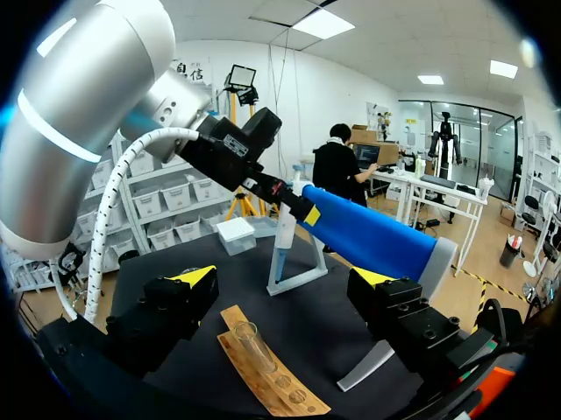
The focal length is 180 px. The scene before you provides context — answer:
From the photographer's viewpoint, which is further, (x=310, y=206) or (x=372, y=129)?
(x=372, y=129)

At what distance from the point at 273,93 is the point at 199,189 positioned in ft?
5.68

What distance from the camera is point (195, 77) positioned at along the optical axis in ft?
5.58

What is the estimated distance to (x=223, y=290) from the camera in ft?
1.40

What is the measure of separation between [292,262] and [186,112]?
474mm

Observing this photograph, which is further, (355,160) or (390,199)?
(390,199)

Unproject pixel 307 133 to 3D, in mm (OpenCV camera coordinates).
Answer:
(374, -1155, 2834)

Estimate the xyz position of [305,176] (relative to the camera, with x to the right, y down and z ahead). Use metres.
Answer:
(0.319, -0.424, 2.746)

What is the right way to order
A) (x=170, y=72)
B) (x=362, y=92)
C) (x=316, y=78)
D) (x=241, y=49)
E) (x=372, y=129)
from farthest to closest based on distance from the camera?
(x=372, y=129)
(x=362, y=92)
(x=316, y=78)
(x=241, y=49)
(x=170, y=72)

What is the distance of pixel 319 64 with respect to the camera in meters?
2.58

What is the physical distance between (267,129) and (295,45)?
3.10m

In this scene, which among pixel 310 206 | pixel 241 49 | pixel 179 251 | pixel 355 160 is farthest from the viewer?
pixel 241 49

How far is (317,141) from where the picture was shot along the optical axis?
117.76 inches

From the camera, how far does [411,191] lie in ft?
4.41

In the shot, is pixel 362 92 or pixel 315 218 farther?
pixel 362 92

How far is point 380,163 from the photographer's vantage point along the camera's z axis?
286.0 centimetres

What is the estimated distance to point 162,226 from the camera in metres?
1.77

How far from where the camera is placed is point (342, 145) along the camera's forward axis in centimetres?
147.9

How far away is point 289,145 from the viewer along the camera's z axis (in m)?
2.72

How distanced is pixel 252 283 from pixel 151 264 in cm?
39.0

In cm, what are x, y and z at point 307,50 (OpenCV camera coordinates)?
(38.7, -259.6, 228.7)

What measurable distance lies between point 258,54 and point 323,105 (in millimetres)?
1427

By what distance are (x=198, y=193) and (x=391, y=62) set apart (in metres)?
3.99
